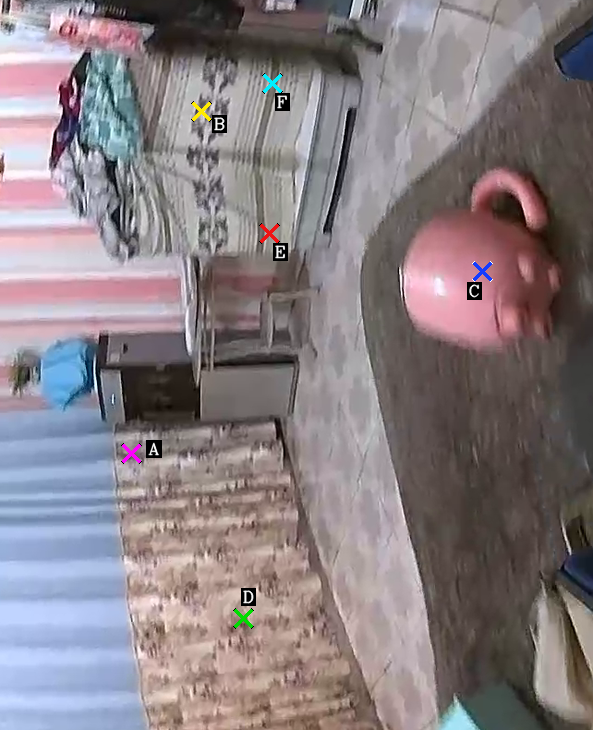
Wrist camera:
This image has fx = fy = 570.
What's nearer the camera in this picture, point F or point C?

point C

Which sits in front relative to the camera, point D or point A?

point D

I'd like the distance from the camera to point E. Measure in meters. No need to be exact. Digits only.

2.2

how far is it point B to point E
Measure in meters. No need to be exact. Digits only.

0.6

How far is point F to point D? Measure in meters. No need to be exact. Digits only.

2.2

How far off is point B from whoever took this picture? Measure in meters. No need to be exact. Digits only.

1.8

